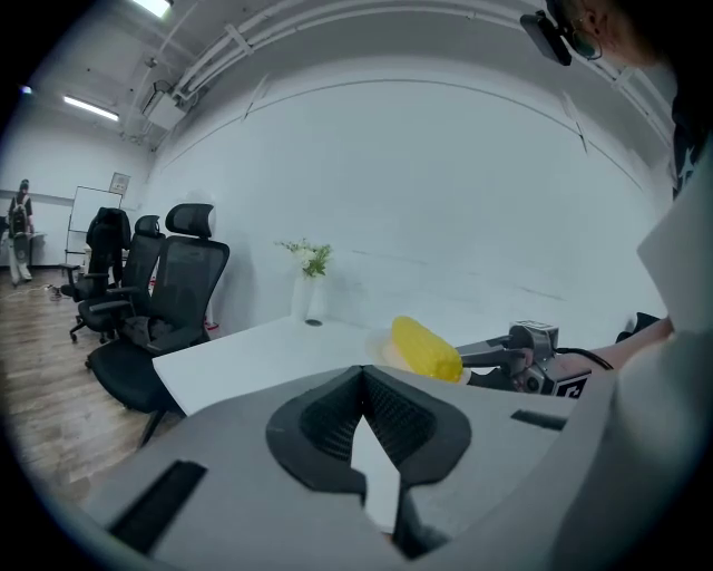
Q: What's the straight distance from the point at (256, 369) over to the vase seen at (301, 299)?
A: 0.344 m
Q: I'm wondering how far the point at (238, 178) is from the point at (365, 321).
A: 1.277 m
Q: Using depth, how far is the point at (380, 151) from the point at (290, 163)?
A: 0.517 m
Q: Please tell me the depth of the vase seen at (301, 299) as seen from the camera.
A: 0.628 m
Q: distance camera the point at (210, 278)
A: 0.726 m
